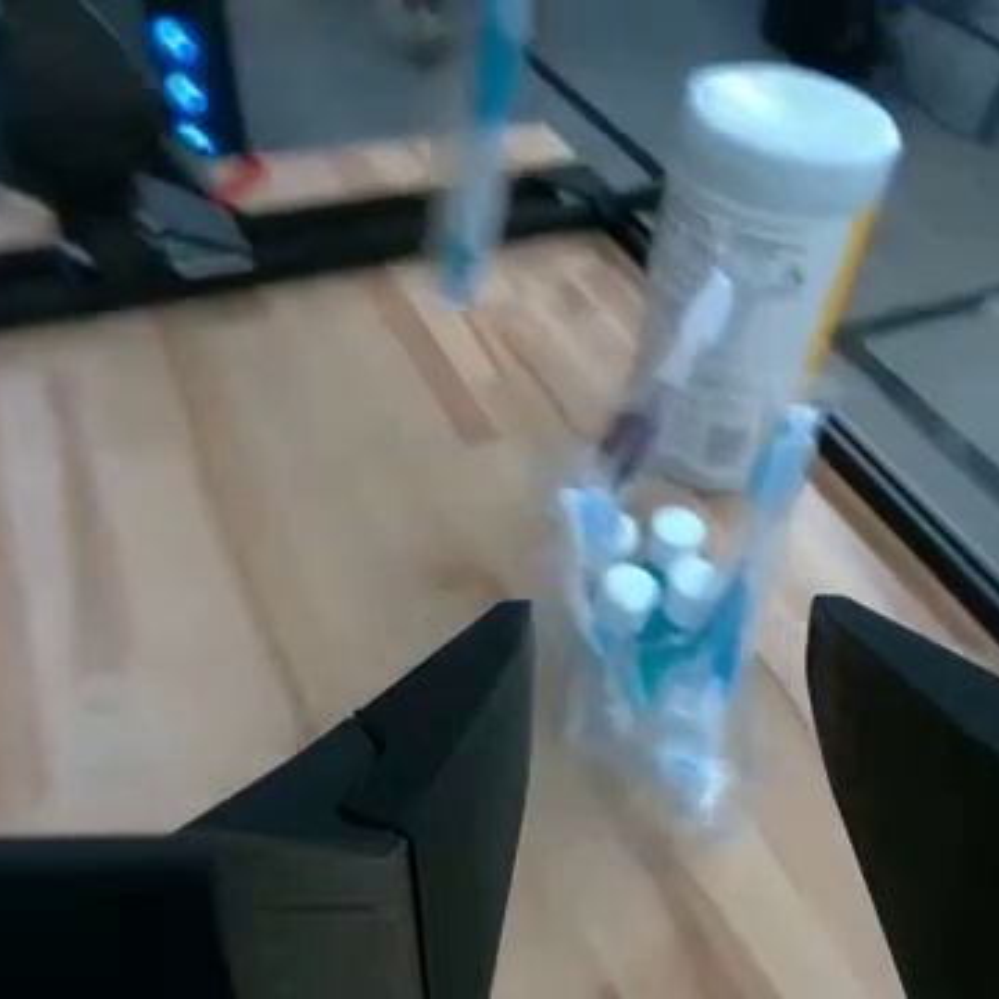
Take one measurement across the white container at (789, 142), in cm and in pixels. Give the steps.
Physical size ≈ 23.2 cm
Edge pixels: (716, 490), (804, 69)
Size in pixels = sqrt((804 - 716)^2 + (490 - 69)^2) = 430 px
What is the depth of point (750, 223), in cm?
42.6
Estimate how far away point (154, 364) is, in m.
0.57
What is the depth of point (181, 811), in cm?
37.5
